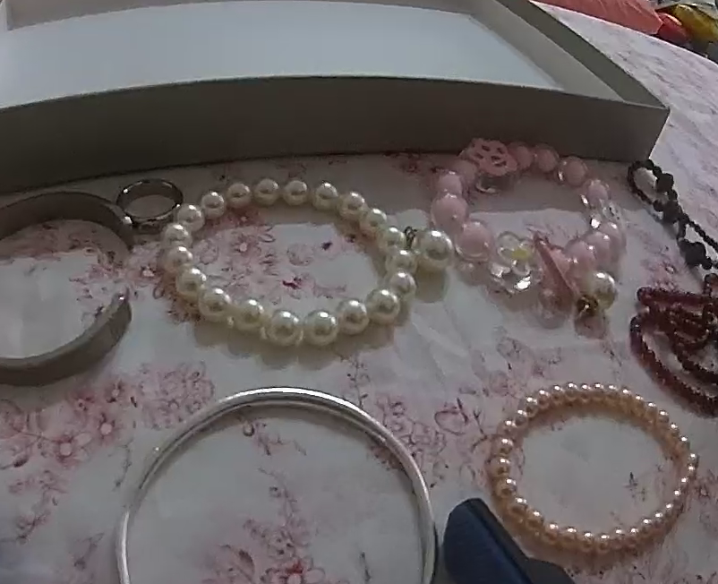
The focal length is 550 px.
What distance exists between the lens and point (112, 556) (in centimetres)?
9.5

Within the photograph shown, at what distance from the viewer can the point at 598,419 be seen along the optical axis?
0.146 metres

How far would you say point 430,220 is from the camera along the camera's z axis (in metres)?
0.187

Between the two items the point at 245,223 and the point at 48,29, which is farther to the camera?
the point at 48,29

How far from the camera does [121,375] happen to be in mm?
124

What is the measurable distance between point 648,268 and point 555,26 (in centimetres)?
18.5

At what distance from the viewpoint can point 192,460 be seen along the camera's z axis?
11.4cm

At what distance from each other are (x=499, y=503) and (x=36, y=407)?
115mm

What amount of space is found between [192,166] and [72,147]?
0.043 meters

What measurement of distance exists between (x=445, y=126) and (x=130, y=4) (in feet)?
0.717

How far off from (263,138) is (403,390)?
100mm

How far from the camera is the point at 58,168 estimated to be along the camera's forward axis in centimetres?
16.1

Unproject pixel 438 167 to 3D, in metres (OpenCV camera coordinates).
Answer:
(0.032, -0.048, 0.210)

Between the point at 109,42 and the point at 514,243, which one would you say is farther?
the point at 109,42

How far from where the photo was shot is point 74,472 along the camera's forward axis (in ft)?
0.344

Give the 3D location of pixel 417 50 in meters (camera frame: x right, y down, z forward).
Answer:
(0.039, -0.136, 0.292)

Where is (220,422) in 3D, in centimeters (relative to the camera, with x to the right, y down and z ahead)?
(-3.2, 3.0, 12.2)

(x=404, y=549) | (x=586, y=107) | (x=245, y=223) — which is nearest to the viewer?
(x=404, y=549)

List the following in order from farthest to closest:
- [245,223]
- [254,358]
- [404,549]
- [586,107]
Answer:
[586,107], [245,223], [254,358], [404,549]

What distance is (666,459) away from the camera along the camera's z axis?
5.59 inches

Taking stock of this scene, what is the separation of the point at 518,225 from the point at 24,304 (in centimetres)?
16.7

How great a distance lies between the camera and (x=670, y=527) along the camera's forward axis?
12.7 cm

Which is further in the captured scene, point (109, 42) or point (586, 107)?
point (109, 42)
